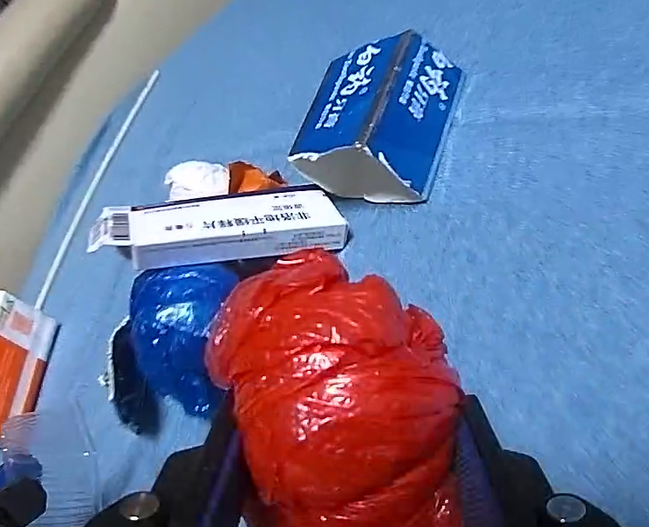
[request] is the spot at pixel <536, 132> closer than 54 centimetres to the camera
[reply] yes
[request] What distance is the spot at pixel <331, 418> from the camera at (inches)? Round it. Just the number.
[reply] 4
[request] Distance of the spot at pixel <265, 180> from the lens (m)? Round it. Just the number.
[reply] 0.30
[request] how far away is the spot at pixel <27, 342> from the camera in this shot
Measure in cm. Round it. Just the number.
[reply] 44
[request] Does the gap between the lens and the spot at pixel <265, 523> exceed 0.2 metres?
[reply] no
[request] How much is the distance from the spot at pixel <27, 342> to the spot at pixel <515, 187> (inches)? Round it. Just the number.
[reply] 17
